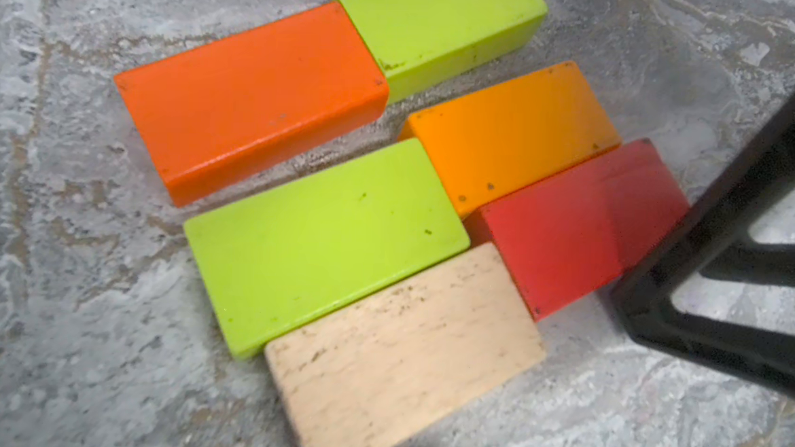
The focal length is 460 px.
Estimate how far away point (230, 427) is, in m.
0.10
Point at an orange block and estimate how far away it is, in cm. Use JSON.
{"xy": [232, 105], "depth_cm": 10.2}
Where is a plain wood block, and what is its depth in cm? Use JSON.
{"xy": [373, 371], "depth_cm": 9.2}
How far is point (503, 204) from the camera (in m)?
0.11
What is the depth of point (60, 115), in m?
0.10
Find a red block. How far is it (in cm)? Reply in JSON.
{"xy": [572, 230], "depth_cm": 11.0}
